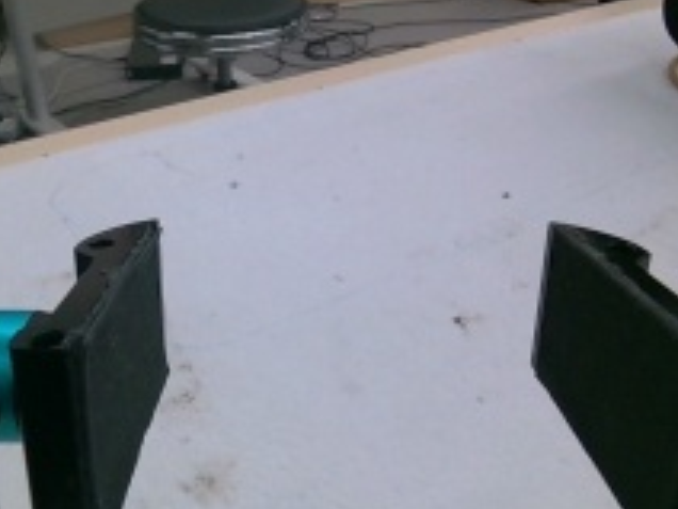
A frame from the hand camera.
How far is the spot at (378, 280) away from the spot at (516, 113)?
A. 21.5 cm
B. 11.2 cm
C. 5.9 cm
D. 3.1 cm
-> A
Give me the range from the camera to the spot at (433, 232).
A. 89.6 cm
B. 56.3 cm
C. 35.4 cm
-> C
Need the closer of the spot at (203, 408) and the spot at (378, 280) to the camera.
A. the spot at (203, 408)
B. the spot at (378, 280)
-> A
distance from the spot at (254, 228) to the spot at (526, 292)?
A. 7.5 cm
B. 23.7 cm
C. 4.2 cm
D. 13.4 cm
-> D
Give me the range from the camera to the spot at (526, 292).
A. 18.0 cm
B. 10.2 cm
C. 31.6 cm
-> C
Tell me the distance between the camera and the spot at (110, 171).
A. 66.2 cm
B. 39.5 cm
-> B
